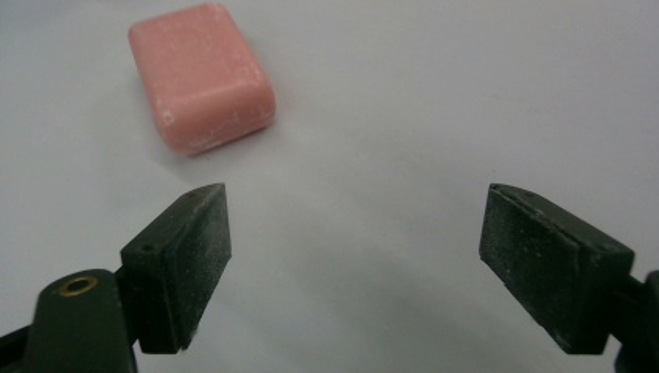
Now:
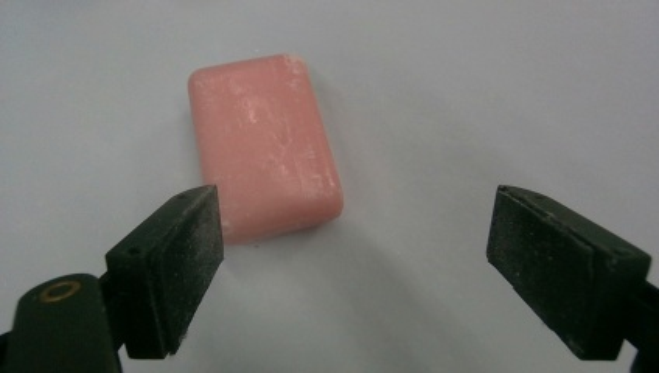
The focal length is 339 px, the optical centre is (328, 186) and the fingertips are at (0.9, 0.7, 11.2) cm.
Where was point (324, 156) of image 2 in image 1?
[248, 55]
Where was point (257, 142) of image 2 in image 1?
[188, 56]
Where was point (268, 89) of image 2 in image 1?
[194, 23]
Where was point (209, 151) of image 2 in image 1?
[148, 70]
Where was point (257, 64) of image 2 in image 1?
[184, 12]
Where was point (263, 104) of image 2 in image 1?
[191, 33]
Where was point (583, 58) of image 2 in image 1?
out of view
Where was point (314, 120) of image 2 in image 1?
[236, 36]
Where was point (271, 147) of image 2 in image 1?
[201, 57]
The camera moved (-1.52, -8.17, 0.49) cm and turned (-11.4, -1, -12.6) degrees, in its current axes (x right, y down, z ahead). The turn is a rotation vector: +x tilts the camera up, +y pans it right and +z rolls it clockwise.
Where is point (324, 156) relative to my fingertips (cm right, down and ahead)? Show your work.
In image 1: (248, 55)
Lens distortion: small
With the camera's turn undone = (248, 55) rotated by (11.4, 1, 12.6) degrees = (287, -45)
Shift in y = -45 − 156 = -201 px
Pixels from centre = -45 − 186 = -231 px
Depth = (focal length × move down − pixels from centre × move ahead) / shift = (339 × (-8.17) − (-231) × 0.49) / (-201) = (-2769.63 − (-113.19)) / (-201) = -2656.44 / (-201) = 13.2 cm
Right of the camera = (x − centre x) × depth / focal length = (324 − 328) × 13.2 / 339 = -0.2 cm
Down from the camera = (y − centre y) × depth / focal length = (156 − 186) × 13.2 / 339 = -1.2 cm
From the fingertips = (right, down, depth) − fingertips = (-0.2, -1.2, 13.2) − (0.9, 0.7, 11.2) = (-1.1, -1.9, 2.0) cm
Between the fingers? no
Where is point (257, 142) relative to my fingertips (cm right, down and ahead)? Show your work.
In image 1: (188, 56)
Lens distortion: small
With the camera's turn undone = (188, 56) rotated by (11.4, 1, 12.6) degrees = (222, -59)
Shift in y = -59 − 142 = -201 px
Pixels from centre = -59 − 186 = -245 px
Depth = (focal length × move down − pixels from centre × move ahead) / shift = (339 × (-8.17) − (-245) × 0.49) / (-201) = (-2769.63 − (-120.05)) / (-201) = -2649.58 / (-201) = 13.2 cm
Right of the camera = (x − centre x) × depth / focal length = (257 − 328) × 13.2 / 339 = -2.8 cm
Down from the camera = (y − centre y) × depth / focal length = (142 − 186) × 13.2 / 339 = -1.7 cm
From the fingertips = (right, down, depth) − fingertips = (-2.8, -1.7, 13.2) − (0.9, 0.7, 11.2) = (-3.7, -2.4, 2.0) cm
Between the fingers? no
